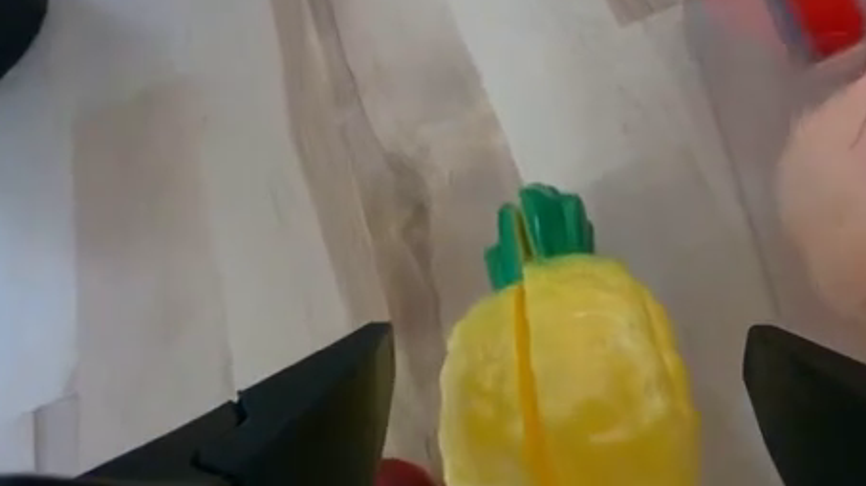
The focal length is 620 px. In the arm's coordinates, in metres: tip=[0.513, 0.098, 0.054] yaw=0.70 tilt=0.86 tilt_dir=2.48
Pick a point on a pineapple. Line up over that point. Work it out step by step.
Pineapple: at (566, 412)
Going straight down, the gripper lands at: (573, 349)
Gap right in the image ≈ -0.001 m
Gap up in the image ≈ -0.012 m
Image right, in the arm's axes = (cos(yaw), sin(yaw)) = (cos(0.70), sin(0.70)) = (0.765, 0.644)
Image up, in the arm's axes = (-sin(yaw), cos(yaw)) = (-0.644, 0.765)
Move = gap right × image right + gap up × image up = -0.001 × (0.765, 0.644) + (-0.012) × (-0.644, 0.765) = (0.007, -0.010) m
Target = tip + move = (0.513, 0.098) + (0.007, -0.010) = (0.520, 0.088) m
Distance to move = √(0.007² + (-0.010)²) = 0.012 m
Lined up before the move (within 0.02 m)? 0.012 < 0.02, so yes
